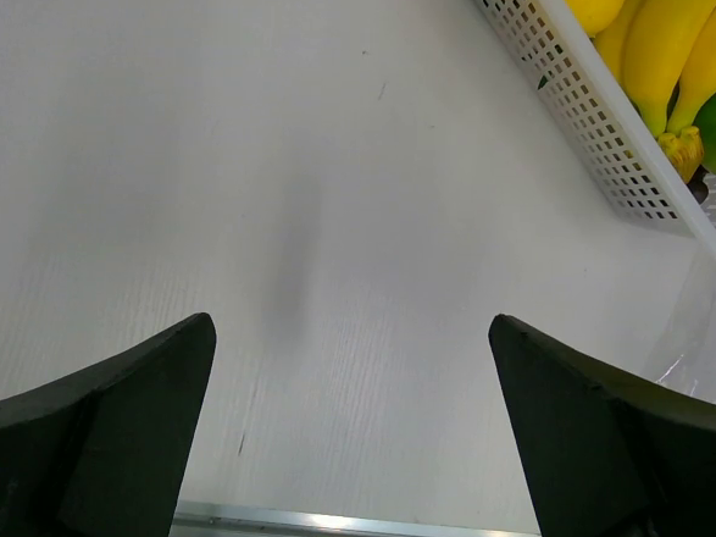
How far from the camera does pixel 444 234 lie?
0.36 metres

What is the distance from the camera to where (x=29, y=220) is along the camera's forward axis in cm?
31.0

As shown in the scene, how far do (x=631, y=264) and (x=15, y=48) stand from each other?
0.49 metres

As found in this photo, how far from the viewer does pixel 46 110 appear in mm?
315

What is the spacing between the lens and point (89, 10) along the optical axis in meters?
0.32

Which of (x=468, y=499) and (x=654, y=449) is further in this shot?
(x=468, y=499)

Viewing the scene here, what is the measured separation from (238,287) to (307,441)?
120 mm

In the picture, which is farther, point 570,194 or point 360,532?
point 570,194

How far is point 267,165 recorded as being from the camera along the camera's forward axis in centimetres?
34.1

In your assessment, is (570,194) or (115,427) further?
(570,194)

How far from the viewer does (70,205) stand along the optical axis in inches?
12.42

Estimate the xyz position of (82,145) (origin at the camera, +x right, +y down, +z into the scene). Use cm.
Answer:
(-18.6, -8.3, 31.8)

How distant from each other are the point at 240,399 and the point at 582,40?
12.46 inches

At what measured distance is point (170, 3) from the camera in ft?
1.09

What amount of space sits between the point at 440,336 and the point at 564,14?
0.743 ft

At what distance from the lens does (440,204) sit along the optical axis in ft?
1.20

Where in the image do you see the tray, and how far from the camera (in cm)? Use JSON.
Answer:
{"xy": [578, 93], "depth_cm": 31.9}

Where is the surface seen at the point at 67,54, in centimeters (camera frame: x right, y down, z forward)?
(-19.6, -14.5, 31.9)

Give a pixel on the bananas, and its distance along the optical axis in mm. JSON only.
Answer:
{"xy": [677, 43], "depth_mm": 285}
